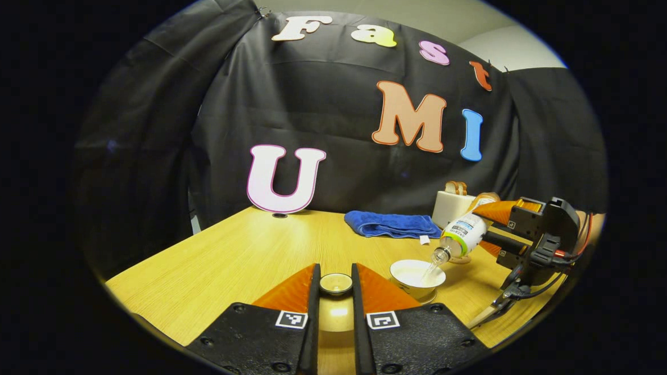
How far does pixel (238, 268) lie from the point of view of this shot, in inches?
Roughly 9.8in from the viewpoint.
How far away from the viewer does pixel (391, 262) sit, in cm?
Depth: 34.0cm.
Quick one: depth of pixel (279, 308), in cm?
Looks like 7.8cm.
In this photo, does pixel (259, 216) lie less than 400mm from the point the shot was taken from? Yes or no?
no
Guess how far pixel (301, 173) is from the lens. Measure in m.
Roughly 0.697m from the viewpoint.
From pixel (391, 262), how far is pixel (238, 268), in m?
Around 0.299m, point to point.
